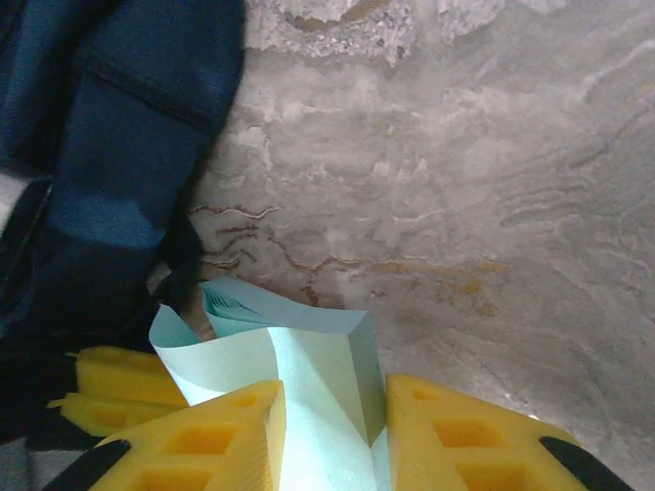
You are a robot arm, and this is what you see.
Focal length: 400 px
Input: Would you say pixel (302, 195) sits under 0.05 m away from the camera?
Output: No
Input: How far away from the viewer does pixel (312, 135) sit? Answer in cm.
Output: 12.4 cm.
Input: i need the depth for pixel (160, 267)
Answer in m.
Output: The camera is 0.170 m from pixel (160, 267).
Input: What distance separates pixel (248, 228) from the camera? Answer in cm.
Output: 14.5 cm.
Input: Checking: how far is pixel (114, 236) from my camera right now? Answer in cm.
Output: Pixel (114, 236) sits about 13.3 cm away.
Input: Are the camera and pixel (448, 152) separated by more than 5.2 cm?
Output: Yes
